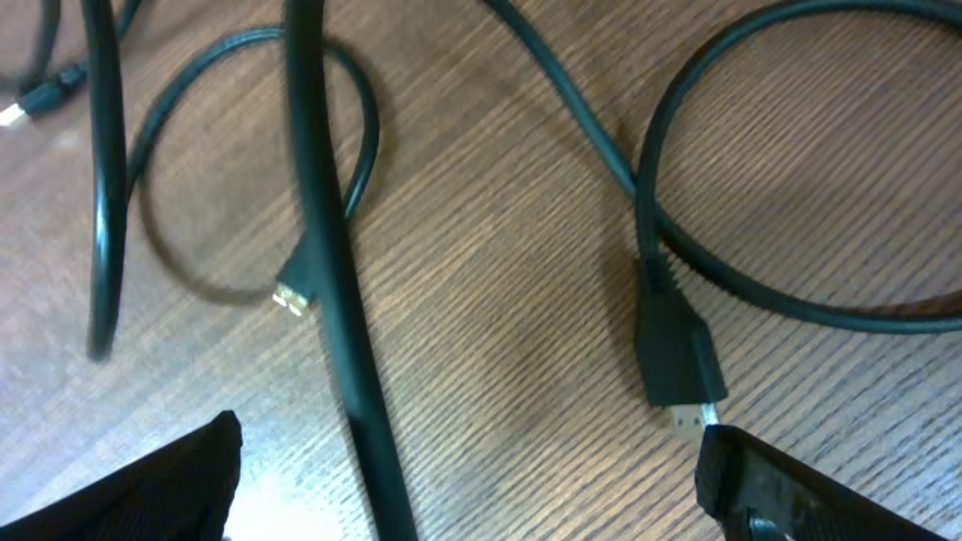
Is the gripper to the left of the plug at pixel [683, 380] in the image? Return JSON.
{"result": true}
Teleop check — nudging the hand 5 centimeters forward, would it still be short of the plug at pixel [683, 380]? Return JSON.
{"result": false}
